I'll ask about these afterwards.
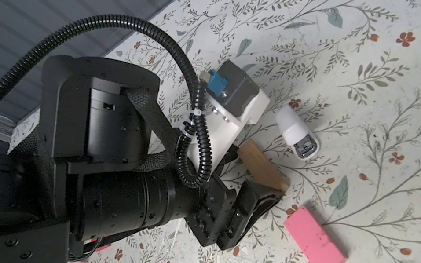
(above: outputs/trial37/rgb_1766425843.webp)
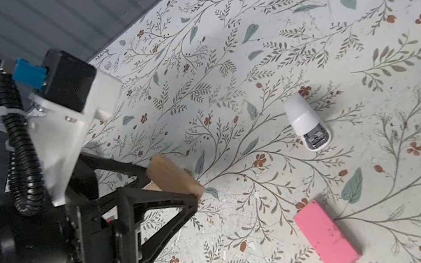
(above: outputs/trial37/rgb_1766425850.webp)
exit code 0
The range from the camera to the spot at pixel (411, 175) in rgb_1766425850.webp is 24.9 cm.
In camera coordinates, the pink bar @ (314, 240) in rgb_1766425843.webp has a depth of 27.4 cm.
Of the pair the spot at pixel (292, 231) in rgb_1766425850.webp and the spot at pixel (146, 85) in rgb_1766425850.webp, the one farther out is the spot at pixel (146, 85) in rgb_1766425850.webp.
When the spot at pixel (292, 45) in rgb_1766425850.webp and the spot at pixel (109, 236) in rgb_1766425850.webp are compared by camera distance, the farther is the spot at pixel (292, 45) in rgb_1766425850.webp.
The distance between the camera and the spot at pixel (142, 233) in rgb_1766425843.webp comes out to 42.7 cm.
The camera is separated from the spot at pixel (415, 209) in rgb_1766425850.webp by 23.9 cm.
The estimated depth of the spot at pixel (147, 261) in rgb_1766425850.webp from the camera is 21.9 cm.
